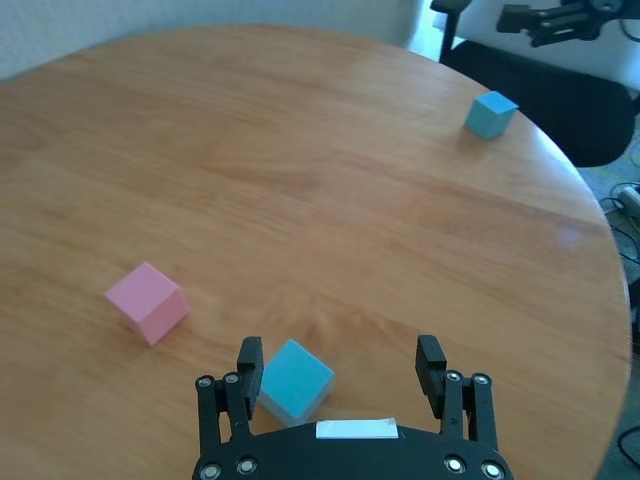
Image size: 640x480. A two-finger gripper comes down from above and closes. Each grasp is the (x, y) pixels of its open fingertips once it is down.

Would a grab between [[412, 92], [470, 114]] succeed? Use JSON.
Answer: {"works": false, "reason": "finger_hits_object"}

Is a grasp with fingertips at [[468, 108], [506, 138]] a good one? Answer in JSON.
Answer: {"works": true}

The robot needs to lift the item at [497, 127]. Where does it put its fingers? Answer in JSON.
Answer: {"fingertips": [[456, 112], [519, 134]]}

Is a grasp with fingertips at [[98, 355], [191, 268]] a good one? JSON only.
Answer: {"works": true}

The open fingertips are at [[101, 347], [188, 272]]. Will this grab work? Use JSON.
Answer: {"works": true}

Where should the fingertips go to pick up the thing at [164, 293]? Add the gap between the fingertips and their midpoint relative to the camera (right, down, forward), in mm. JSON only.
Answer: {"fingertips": [[93, 355], [206, 273]], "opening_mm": 80, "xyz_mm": [-100, 42, 243]}

